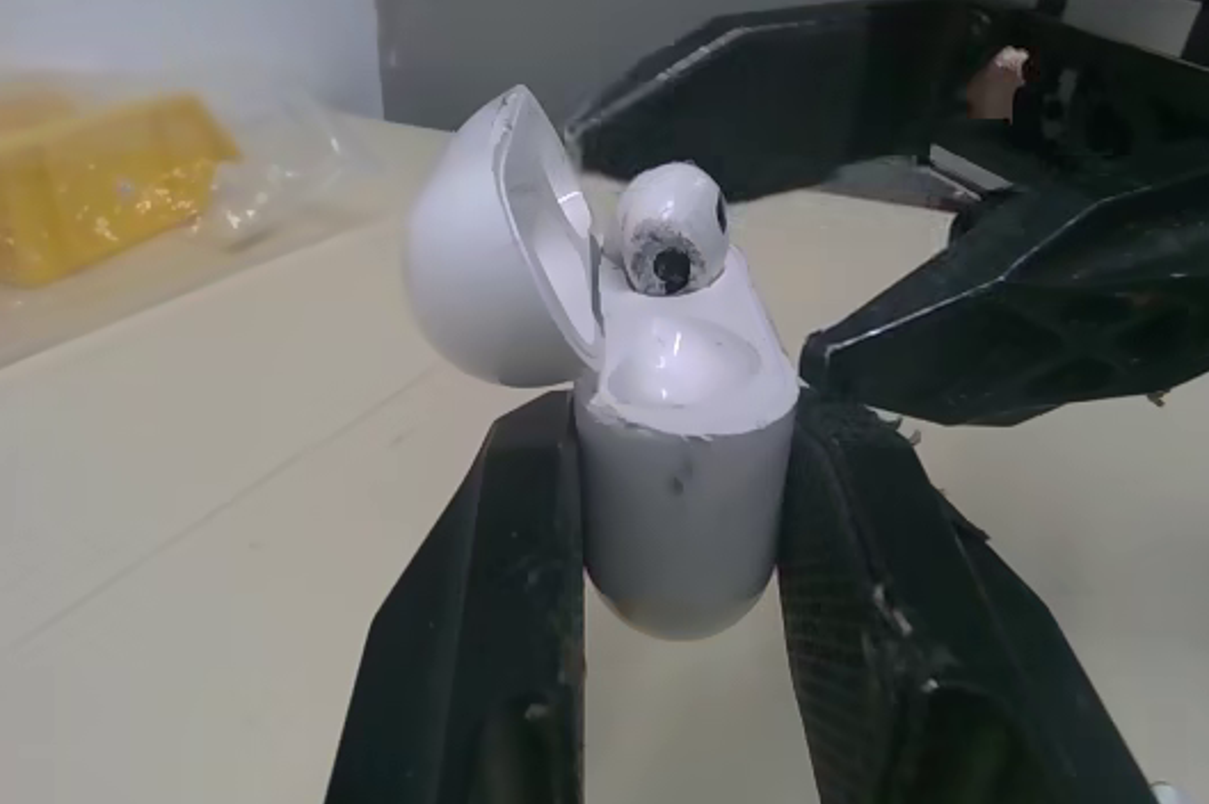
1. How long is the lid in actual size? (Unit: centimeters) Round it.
~3 cm.
